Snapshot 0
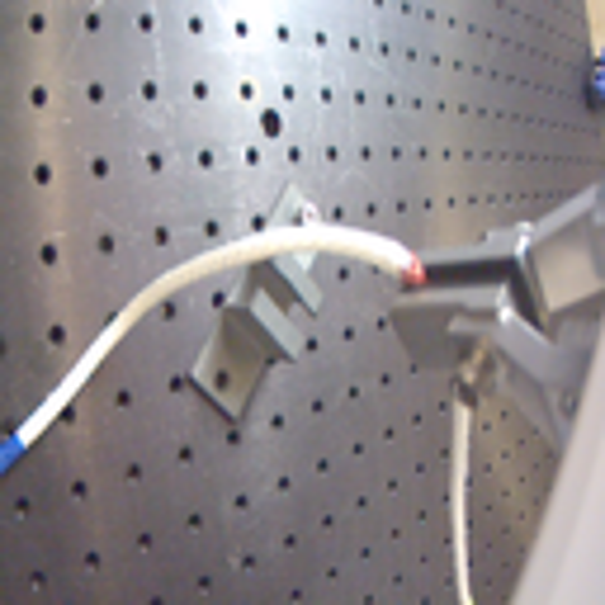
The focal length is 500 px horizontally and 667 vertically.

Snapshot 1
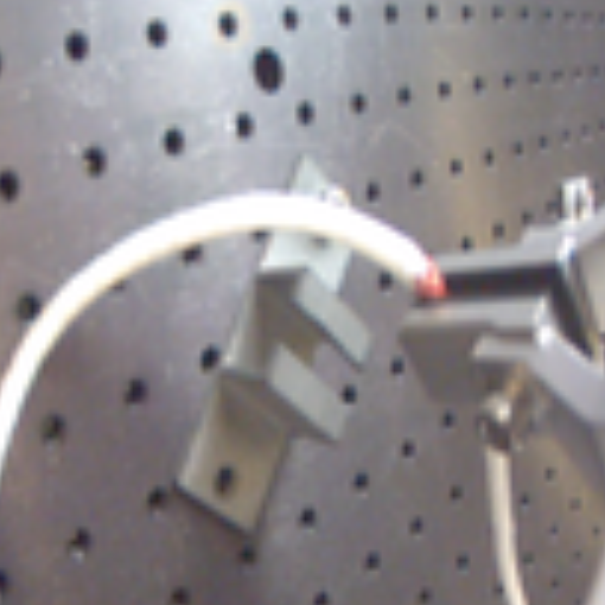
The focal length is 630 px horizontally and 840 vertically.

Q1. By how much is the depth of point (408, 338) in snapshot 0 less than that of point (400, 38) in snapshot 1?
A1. 0.095 metres.

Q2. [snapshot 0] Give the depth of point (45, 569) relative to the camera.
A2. ~0.174 metres.

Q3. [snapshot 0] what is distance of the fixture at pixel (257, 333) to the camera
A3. ~0.215 metres.

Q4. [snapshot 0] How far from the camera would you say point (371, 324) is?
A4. ~0.273 metres.

